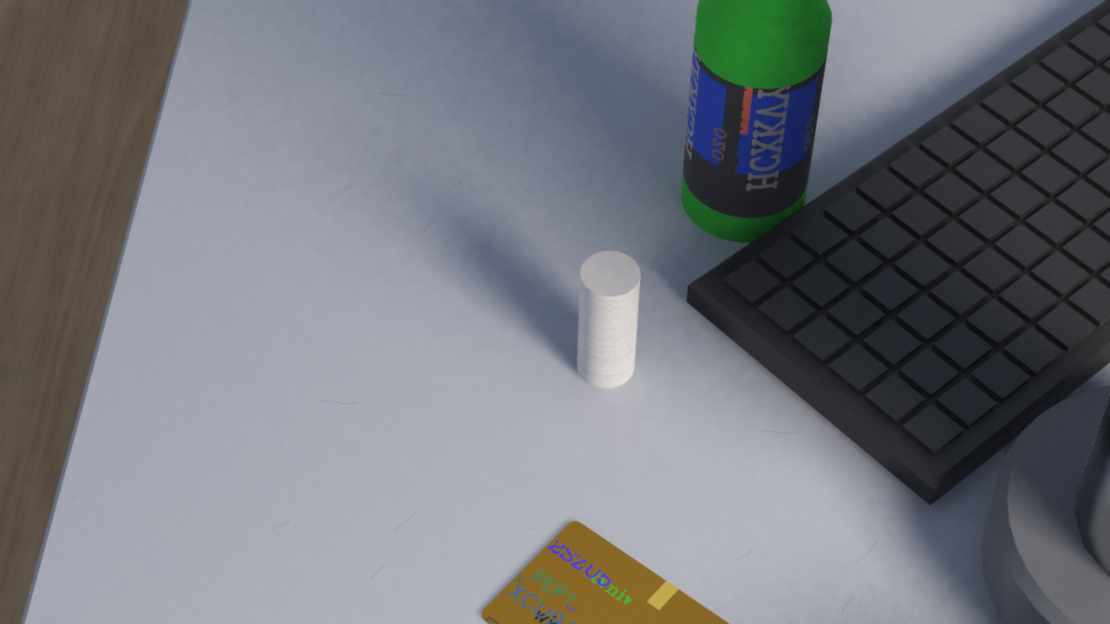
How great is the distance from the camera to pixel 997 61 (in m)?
0.958

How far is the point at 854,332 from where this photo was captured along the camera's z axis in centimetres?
83.5

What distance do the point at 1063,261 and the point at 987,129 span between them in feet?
0.249

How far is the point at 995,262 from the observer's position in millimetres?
859

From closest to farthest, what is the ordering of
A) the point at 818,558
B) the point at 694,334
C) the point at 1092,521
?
the point at 1092,521 → the point at 818,558 → the point at 694,334

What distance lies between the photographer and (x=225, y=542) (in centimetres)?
78.9

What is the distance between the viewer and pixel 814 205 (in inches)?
34.70

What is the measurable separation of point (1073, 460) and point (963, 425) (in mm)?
49

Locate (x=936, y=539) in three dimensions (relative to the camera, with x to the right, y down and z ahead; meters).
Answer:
(0.139, 0.083, 0.794)

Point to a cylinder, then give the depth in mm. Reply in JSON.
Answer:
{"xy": [608, 319], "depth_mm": 805}

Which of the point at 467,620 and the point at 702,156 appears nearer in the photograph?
the point at 467,620

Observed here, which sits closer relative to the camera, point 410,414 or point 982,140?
point 410,414

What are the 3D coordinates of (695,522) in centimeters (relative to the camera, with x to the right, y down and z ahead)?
(5.2, 7.7, 79.8)

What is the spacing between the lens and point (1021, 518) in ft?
2.488

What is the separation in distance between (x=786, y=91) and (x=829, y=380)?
11.0 cm

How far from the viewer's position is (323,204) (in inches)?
35.30

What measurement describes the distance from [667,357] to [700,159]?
0.081 metres

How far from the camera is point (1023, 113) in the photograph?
36.01 inches
